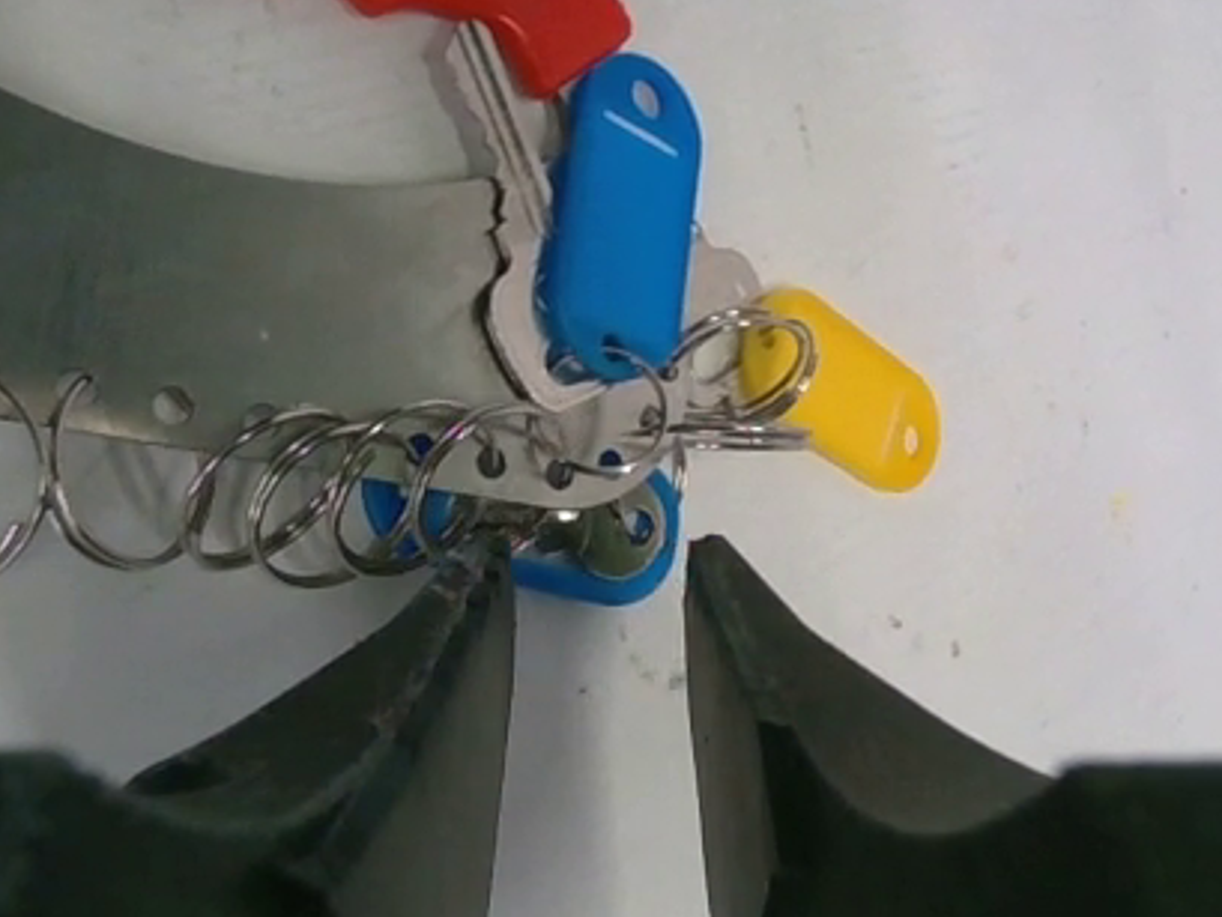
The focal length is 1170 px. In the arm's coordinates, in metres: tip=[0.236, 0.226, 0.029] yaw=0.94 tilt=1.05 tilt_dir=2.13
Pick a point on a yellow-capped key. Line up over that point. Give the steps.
Yellow-capped key: at (867, 407)
Spot straight below the gripper: (554, 556)
Offset right in the picture: about 0.056 m
Offset up in the picture: about 0.023 m
Picture right, in the arm's axes = (cos(yaw), sin(yaw)) = (cos(0.94), sin(0.94)) = (0.590, 0.808)
Picture up, in the arm's axes = (-sin(yaw), cos(yaw)) = (-0.808, 0.590)
Move = offset right * picture right + offset up * picture up = 0.056 * (0.590, 0.808) + 0.023 * (-0.808, 0.590) = (0.014, 0.059) m
New position = tip + move = (0.236, 0.226) + (0.014, 0.059) = (0.250, 0.285) m
Distance to move = sqrt(0.014^2 + 0.059^2) = 0.061 m
Lined up before moving (within 0.02 m)? 0.061 >= 0.02, so no
